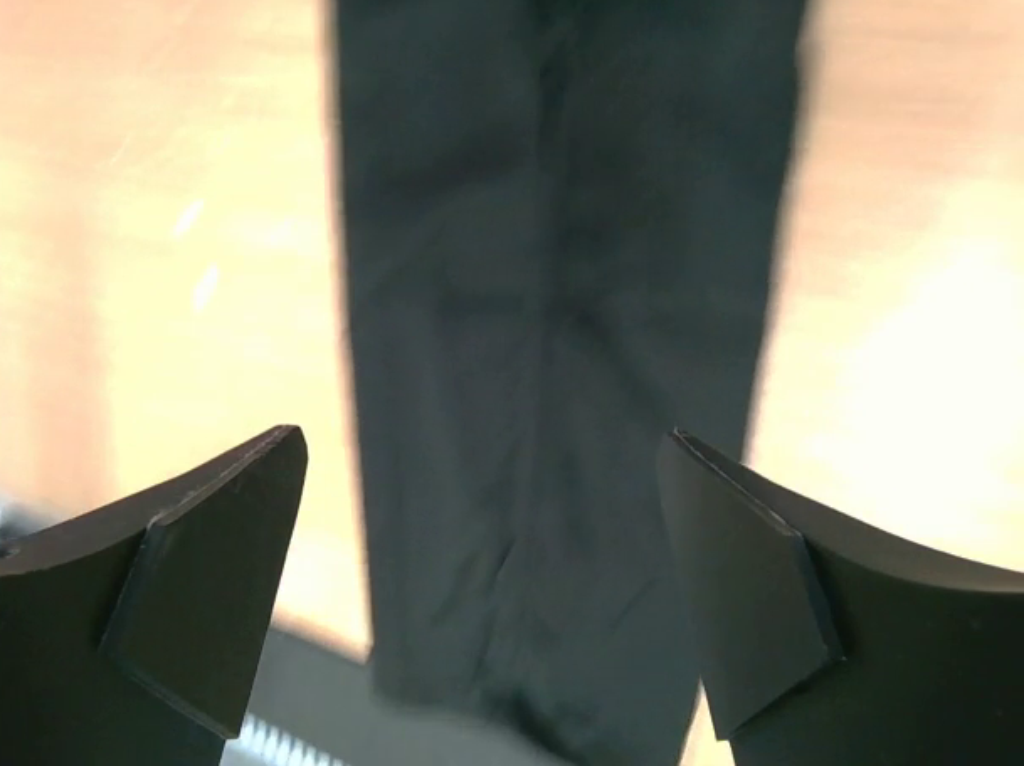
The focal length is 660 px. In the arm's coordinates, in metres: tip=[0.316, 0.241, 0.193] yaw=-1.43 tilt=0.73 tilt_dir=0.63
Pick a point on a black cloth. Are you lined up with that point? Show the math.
Black cloth: at (565, 131)
Where the gripper would land if lowered straight down: (625, 318)
Gap right in the image ≈ -0.031 m
Gap up in the image ≈ 0.082 m
Image right, in the arm's axes = (cos(yaw), sin(yaw)) = (cos(-1.43), sin(-1.43)) = (0.140, -0.990)
Image up, in the arm's axes = (-sin(yaw), cos(yaw)) = (0.990, 0.140)
Move = gap right * image right + gap up * image up = -0.031 * (0.140, -0.990) + 0.082 * (0.990, 0.140) = (0.077, 0.042) m
Target = tip + move = (0.316, 0.241) + (0.077, 0.042) = (0.393, 0.283) m
Length of the move = sqrt(0.077^2 + 0.042^2) = 0.088 m
Lined up (within 0.02 m)? 0.088 >= 0.02, so no
